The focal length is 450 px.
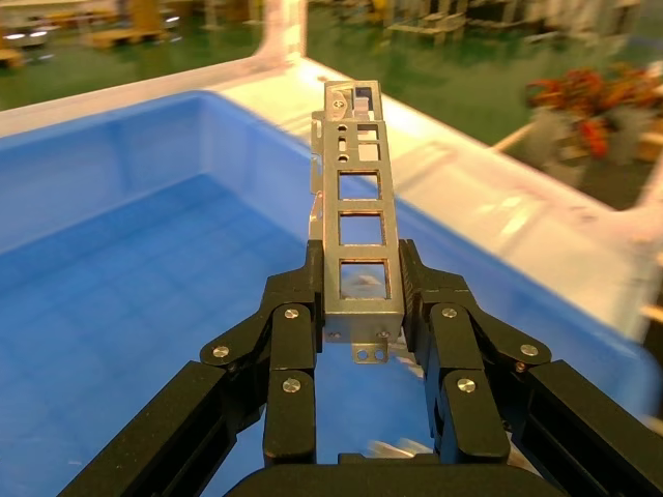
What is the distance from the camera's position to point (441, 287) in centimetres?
13.5

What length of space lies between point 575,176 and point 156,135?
108.3 cm

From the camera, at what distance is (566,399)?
0.093 m

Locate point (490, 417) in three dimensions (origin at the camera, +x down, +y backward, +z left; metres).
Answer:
(0.033, -0.087, -0.031)

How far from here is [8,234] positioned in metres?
0.290

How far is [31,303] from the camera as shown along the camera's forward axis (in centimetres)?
26.8

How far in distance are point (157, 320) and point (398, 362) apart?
0.150 metres

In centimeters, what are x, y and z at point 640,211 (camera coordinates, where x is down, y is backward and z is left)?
(-3.4, -41.5, -28.8)

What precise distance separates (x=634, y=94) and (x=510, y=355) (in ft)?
4.637

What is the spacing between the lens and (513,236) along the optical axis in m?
0.420

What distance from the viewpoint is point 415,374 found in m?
0.273

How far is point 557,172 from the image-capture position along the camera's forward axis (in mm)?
1156

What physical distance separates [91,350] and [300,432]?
0.212m

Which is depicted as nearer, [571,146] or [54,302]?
[54,302]

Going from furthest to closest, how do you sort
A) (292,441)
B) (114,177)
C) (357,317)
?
(114,177) > (357,317) > (292,441)

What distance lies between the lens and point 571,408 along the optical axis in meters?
0.090

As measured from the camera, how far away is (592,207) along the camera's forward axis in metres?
0.447

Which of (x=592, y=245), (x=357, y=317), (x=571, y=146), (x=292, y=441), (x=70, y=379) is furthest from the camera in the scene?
(x=571, y=146)

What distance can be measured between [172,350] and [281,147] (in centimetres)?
16.1

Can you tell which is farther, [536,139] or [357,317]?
[536,139]

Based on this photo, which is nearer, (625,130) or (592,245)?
(592,245)

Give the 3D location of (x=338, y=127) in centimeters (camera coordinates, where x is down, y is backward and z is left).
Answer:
(-5.2, -19.5, -0.3)

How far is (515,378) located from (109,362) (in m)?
0.222
